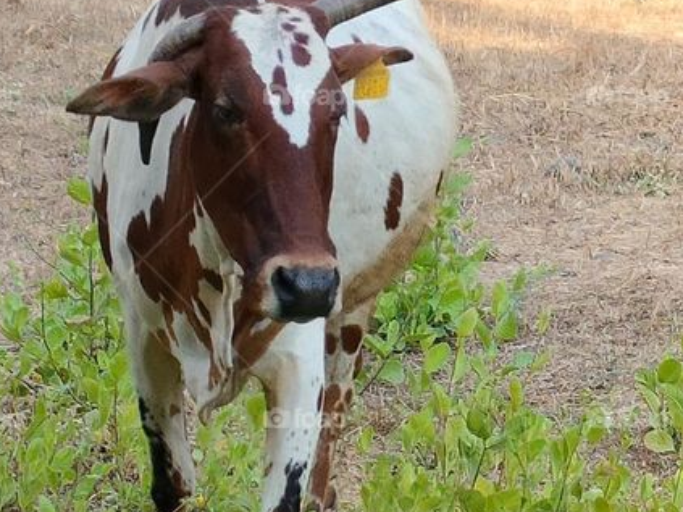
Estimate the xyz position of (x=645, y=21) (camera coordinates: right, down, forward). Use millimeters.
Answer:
(1532, -1182, 18359)

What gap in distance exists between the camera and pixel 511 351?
11088mm

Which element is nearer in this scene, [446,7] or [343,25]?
[343,25]

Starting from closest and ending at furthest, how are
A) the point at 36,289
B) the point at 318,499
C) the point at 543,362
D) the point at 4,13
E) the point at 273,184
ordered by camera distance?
the point at 273,184, the point at 318,499, the point at 543,362, the point at 36,289, the point at 4,13

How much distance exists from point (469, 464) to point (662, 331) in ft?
8.11

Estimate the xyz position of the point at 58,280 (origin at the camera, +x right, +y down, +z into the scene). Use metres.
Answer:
(-0.82, 0.07, 10.54)

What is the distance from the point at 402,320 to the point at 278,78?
14.7ft

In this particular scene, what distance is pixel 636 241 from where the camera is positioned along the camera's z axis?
12843 millimetres

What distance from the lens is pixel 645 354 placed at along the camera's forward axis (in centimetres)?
1096

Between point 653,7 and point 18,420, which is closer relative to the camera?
point 18,420

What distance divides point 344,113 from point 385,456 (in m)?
2.24

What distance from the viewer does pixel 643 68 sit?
16.7 meters

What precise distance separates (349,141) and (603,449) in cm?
201

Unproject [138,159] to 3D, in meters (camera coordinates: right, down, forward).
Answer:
(-0.42, -0.20, 7.54)

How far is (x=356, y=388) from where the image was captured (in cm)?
1039

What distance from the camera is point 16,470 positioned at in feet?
29.1

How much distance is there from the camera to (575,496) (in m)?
8.19

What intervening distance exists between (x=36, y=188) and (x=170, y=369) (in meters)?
5.76

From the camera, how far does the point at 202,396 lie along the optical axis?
7392mm

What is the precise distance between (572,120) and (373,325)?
14.1 feet

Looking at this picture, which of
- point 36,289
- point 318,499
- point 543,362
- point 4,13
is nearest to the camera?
point 318,499

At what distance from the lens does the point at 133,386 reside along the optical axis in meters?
9.23

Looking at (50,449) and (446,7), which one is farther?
(446,7)
